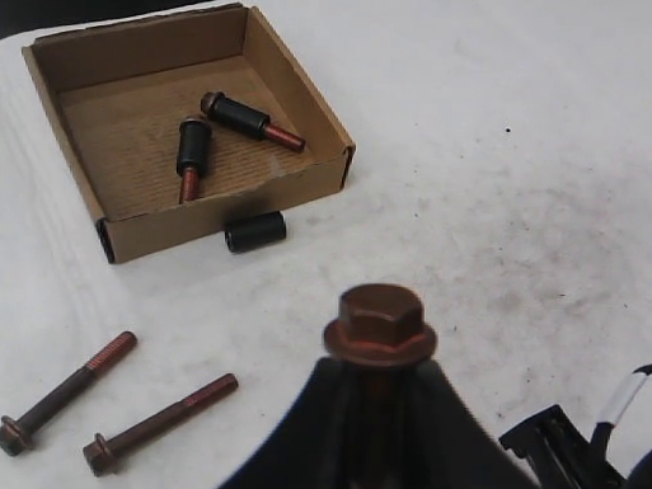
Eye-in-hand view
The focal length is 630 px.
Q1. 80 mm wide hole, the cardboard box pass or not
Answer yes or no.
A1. no

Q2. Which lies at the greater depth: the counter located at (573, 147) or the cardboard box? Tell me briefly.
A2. The counter, by depth.

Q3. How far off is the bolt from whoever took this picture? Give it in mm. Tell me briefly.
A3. 107 mm, roughly.

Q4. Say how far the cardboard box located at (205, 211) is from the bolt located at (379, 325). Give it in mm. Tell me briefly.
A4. ~264 mm

